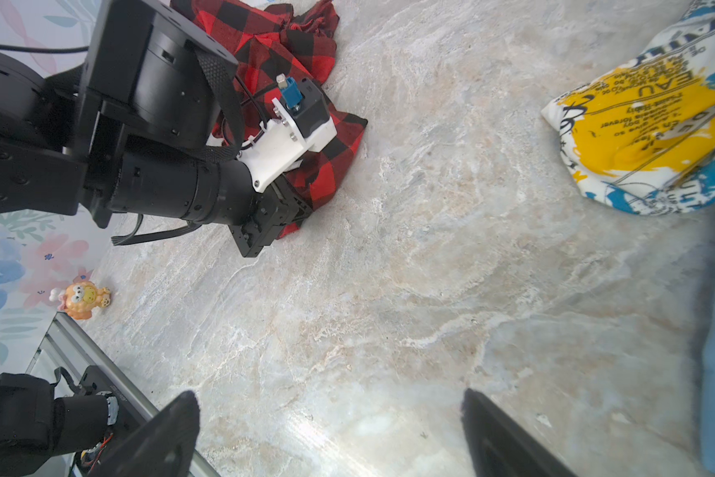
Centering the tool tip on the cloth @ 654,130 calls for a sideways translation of 22.5 cm right.
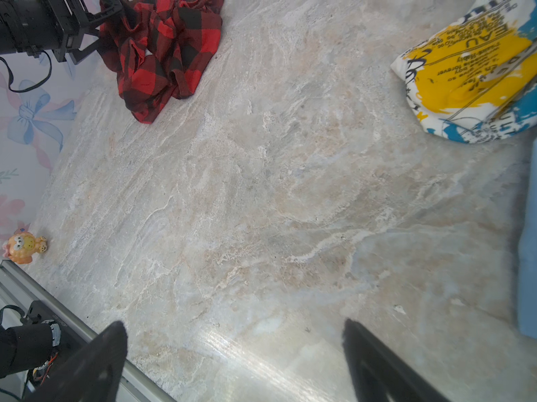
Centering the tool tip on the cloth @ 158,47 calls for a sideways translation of 13.0 cm left.
